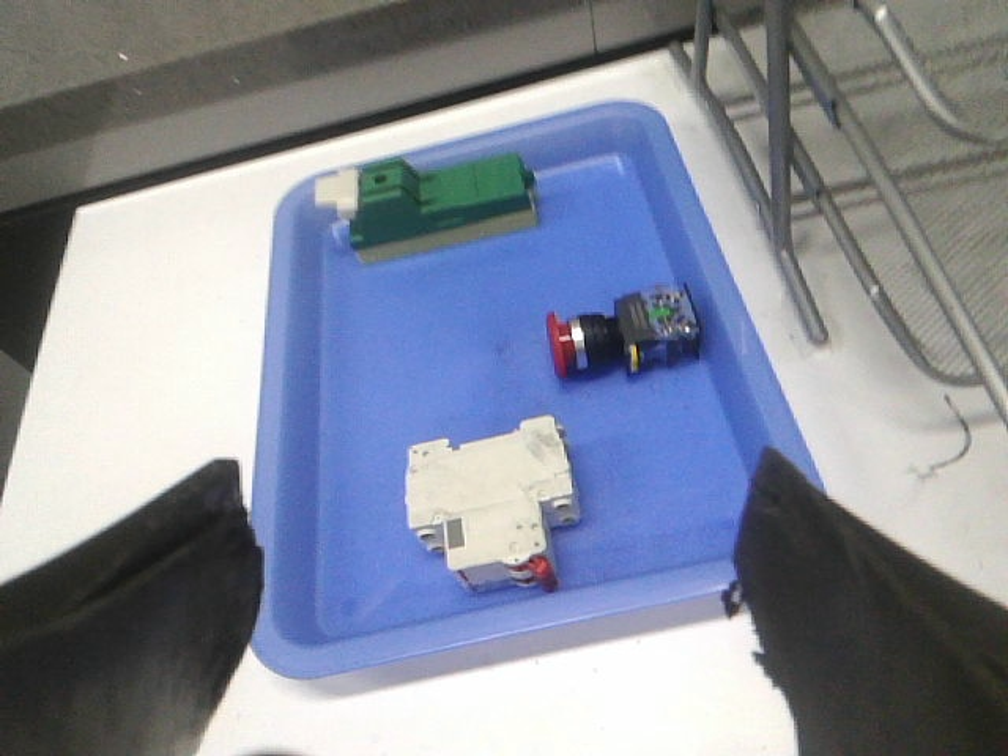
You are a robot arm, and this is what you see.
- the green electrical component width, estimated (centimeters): 5
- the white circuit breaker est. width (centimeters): 7
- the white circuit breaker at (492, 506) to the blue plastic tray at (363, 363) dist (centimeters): 15
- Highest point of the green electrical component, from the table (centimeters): 5
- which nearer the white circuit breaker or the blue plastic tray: white circuit breaker
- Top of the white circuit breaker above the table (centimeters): 4
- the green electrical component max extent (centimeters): 12
